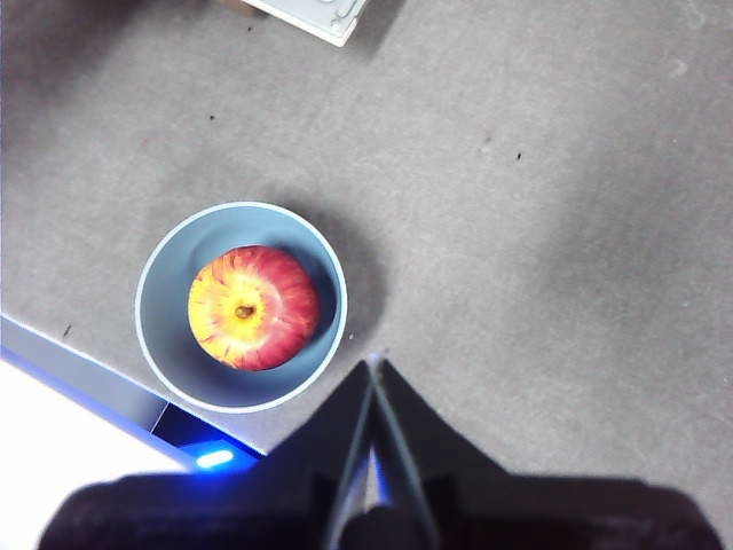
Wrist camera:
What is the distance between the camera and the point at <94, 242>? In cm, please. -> About 35.8 cm.
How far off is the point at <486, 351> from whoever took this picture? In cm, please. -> About 34.2 cm.
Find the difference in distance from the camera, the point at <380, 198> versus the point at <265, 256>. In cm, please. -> About 6.9 cm.
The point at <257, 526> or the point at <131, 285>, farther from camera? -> The point at <131, 285>.
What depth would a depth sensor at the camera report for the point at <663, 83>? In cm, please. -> About 36.5 cm.
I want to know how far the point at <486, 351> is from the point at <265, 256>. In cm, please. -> About 15.7 cm.
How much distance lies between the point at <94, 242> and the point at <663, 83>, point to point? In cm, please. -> About 41.2 cm.
